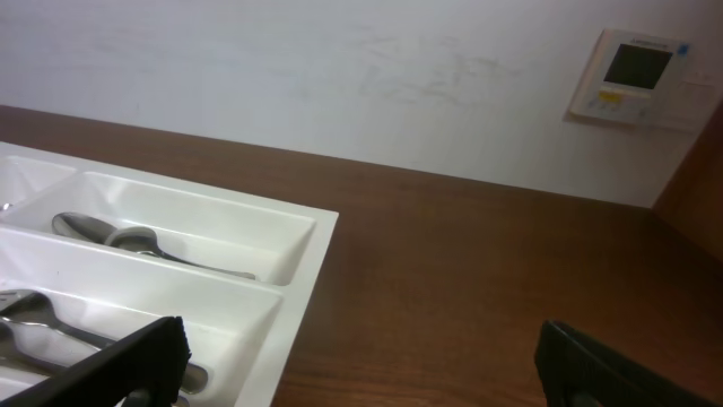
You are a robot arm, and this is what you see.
Query: Would a move to the left bring the gripper in line with the silver utensil at pixel (26, 305)? (yes/no)
Result: Yes.
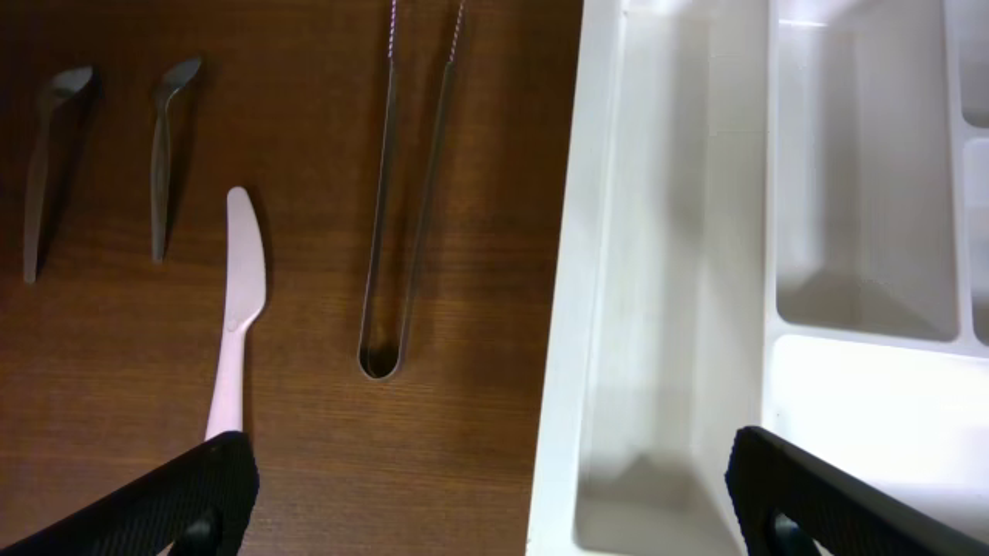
Query: Would a move to the left bring the gripper in line with the silver utensil at pixel (67, 84)? (yes/no)
Result: Yes.
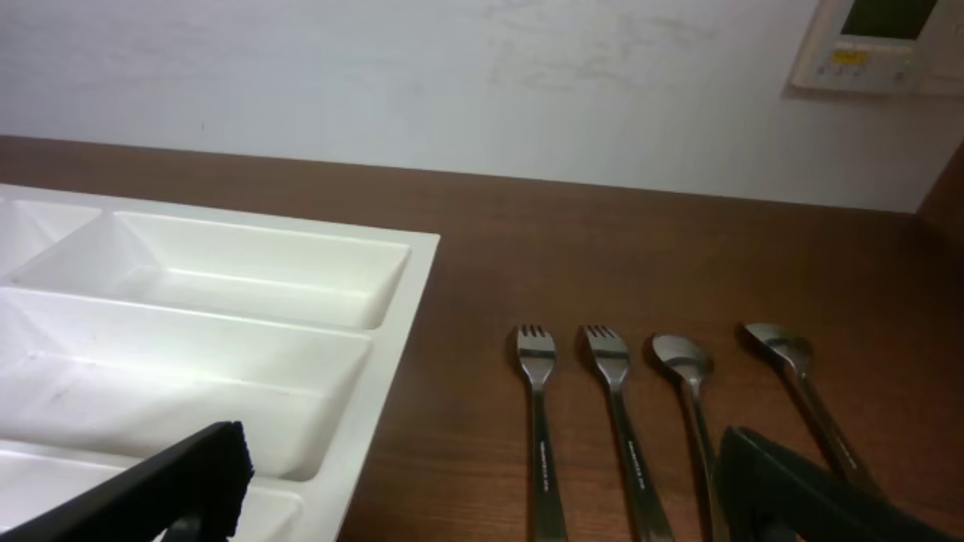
Query: Would a move to the left bring the gripper in line with the metal spoon at pixel (788, 348)? (yes/no)
Result: No.
